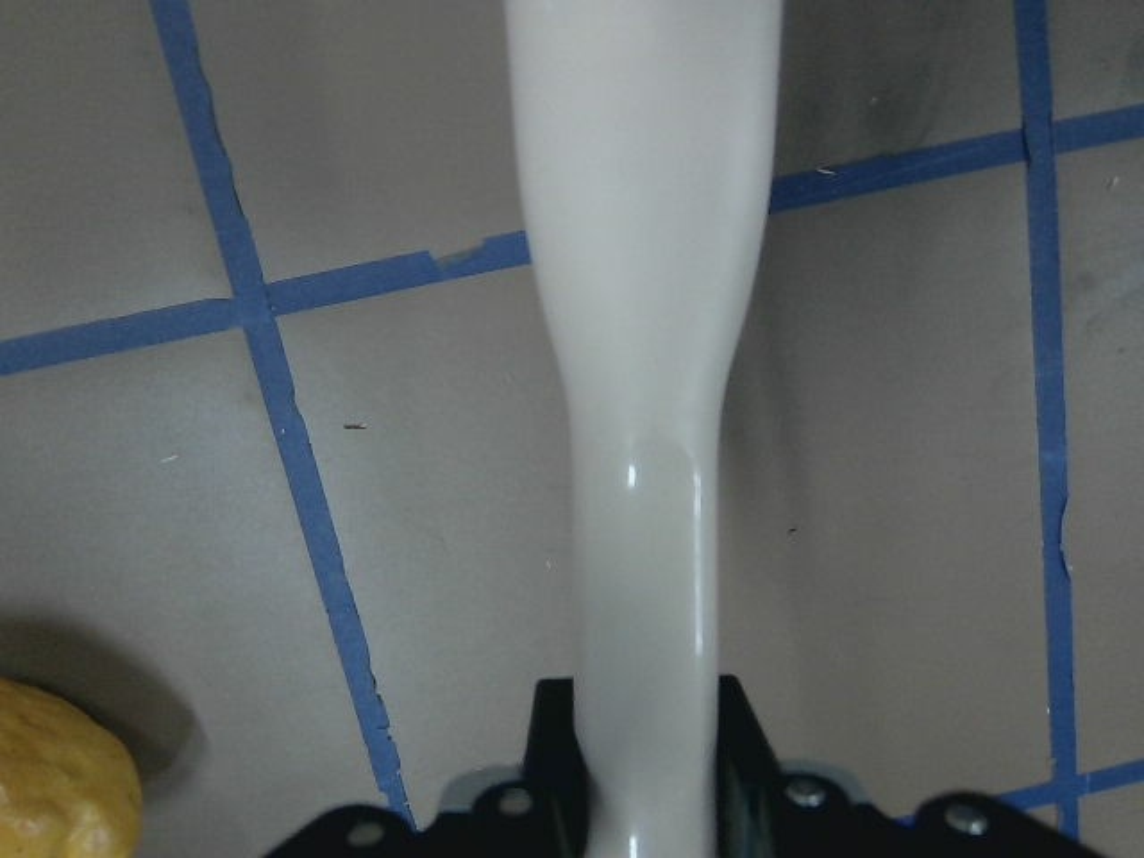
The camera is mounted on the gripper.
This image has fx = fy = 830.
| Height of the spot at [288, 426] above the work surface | 0 millimetres |
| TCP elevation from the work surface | 116 millimetres |
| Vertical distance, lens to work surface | 255 millimetres |
